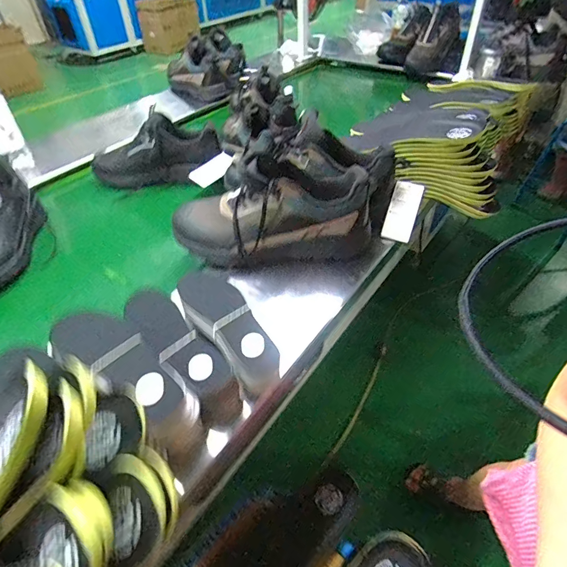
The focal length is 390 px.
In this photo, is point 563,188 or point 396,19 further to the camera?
point 563,188

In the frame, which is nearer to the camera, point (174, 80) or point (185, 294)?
point (185, 294)

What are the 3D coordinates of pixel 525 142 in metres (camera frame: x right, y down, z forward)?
(1.291, -0.755, 2.082)

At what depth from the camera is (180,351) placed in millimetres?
474

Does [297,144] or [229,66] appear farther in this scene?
[229,66]

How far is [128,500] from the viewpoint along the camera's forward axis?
27.2cm

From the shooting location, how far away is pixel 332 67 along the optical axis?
186.3 centimetres

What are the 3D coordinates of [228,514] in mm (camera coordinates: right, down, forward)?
(-85, 358, 605)

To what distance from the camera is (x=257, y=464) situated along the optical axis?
637 mm

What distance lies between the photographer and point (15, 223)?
0.748 m

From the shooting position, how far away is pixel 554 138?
202.6cm

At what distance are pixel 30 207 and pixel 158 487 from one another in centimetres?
75.9

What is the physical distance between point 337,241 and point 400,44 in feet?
4.527

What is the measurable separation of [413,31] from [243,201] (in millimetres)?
1449

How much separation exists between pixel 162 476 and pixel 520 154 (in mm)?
2584

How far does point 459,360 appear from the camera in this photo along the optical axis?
0.692 meters

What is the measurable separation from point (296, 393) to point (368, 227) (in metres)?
0.316

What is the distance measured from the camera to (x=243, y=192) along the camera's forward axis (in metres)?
0.642

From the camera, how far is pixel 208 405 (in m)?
0.453

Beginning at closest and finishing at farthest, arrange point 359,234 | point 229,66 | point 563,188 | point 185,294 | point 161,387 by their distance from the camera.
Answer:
point 161,387
point 185,294
point 359,234
point 229,66
point 563,188

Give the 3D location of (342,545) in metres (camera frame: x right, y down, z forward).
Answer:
(0.087, 0.382, 0.569)

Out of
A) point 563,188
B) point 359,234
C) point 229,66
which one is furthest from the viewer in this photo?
point 563,188

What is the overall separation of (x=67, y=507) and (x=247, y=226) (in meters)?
0.460
